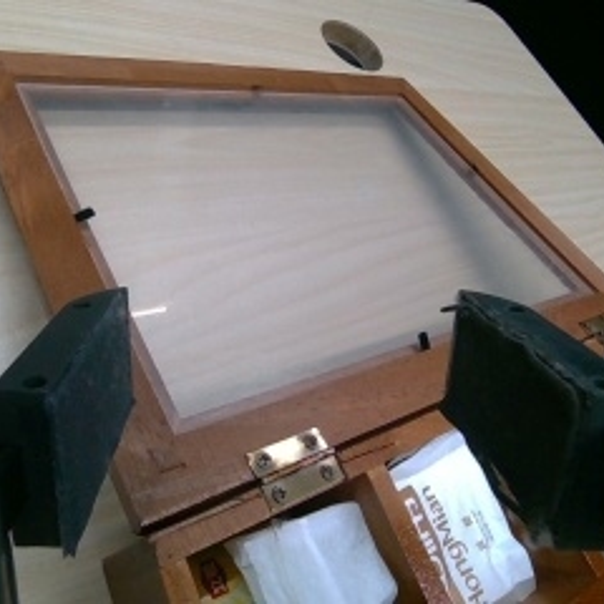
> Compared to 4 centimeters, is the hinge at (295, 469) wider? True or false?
false
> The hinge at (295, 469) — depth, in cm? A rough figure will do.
~14 centimeters
